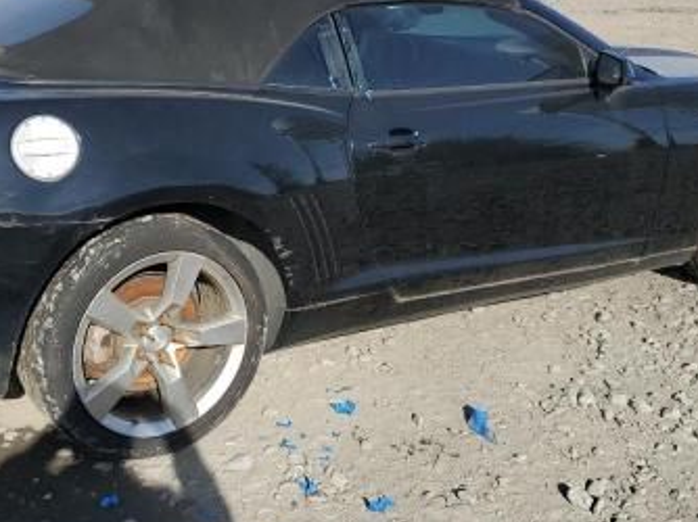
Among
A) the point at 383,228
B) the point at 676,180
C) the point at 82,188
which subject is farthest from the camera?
the point at 676,180

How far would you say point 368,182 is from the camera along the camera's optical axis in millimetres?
3469

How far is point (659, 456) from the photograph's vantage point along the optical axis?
3.50 m

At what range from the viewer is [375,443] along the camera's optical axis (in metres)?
3.44

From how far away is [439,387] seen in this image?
3853 millimetres

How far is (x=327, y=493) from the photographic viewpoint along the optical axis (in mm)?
3140

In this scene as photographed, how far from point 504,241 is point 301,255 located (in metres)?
0.89

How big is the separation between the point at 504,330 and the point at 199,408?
1.53 meters

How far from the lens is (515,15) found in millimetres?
4068

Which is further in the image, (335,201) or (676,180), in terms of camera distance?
(676,180)

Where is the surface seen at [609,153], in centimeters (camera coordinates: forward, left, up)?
(408, -98, 41)

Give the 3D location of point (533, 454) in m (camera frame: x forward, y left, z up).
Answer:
(3.46, -0.59, -0.61)

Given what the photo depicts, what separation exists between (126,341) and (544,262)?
66.0 inches

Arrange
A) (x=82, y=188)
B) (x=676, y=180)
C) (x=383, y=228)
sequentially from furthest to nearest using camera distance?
(x=676, y=180) → (x=383, y=228) → (x=82, y=188)

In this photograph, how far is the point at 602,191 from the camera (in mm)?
4105

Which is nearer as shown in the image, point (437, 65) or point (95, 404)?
point (95, 404)

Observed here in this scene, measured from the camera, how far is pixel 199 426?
3329mm

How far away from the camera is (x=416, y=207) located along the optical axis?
361cm

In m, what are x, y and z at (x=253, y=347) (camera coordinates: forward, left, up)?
(3.35, 0.30, -0.28)

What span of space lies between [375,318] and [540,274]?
0.75 metres

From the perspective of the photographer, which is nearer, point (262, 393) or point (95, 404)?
point (95, 404)

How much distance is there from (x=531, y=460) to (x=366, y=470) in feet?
1.77

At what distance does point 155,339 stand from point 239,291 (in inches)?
11.8
